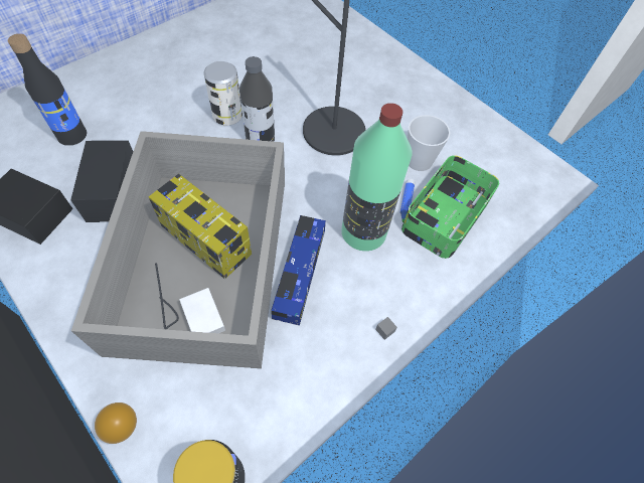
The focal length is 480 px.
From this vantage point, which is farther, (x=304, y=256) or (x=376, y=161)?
(x=304, y=256)

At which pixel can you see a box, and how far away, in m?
(202, 312), 0.792 m

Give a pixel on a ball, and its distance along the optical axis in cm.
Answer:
[115, 423], 67.0 cm

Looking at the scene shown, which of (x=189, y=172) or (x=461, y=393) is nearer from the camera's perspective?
(x=189, y=172)

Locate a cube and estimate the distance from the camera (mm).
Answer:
[385,328], 794 mm

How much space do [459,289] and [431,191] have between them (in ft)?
0.715

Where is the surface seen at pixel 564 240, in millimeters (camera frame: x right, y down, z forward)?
(953, -2, 1877)

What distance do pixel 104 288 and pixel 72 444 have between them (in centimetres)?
73.6

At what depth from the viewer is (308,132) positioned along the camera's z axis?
3.358 ft

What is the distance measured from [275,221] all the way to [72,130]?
0.489 m

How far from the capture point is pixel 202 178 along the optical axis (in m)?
0.952

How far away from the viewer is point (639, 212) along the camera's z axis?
1965 millimetres

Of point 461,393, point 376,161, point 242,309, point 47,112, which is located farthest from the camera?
point 461,393

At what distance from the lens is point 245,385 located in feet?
2.489

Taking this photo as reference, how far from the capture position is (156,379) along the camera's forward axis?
75.7 cm

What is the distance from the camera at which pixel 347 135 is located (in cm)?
102.4

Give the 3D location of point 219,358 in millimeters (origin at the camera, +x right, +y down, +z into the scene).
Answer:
(-158, 182, 739)

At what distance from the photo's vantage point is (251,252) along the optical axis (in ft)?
2.849

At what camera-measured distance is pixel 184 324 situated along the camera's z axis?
0.803m

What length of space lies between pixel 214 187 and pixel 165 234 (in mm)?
137
